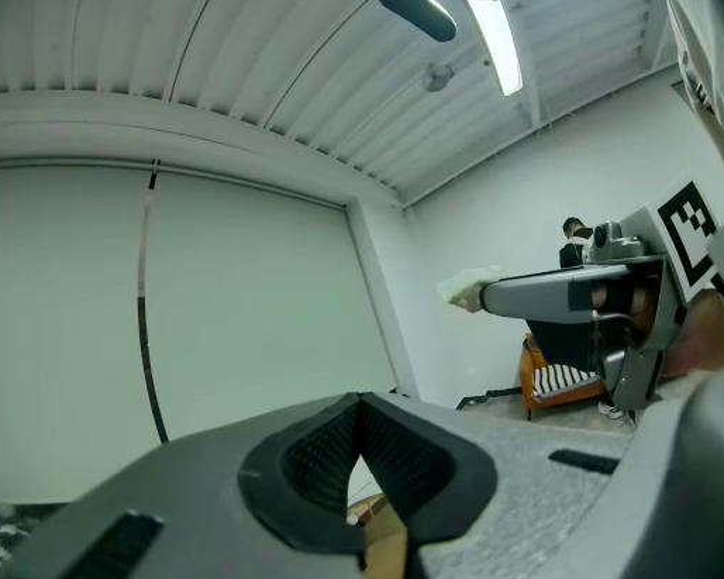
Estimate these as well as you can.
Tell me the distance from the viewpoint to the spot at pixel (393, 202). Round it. Looking through the camera, the spot at pixel (393, 202) is about 2.8 m away.
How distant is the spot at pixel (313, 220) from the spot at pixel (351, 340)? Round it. Measured in 3D, the distance from the spot at pixel (351, 340) to the spot at pixel (313, 220) is 1.2 m.
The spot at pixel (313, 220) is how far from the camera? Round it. The depth of the spot at pixel (313, 220) is 1.9 m.
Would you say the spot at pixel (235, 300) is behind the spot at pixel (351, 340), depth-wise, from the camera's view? no
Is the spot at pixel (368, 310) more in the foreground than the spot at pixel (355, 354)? no
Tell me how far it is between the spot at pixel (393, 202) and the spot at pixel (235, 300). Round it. As the crow flies, the spot at pixel (393, 202) to the spot at pixel (235, 300) is 2.3 m.
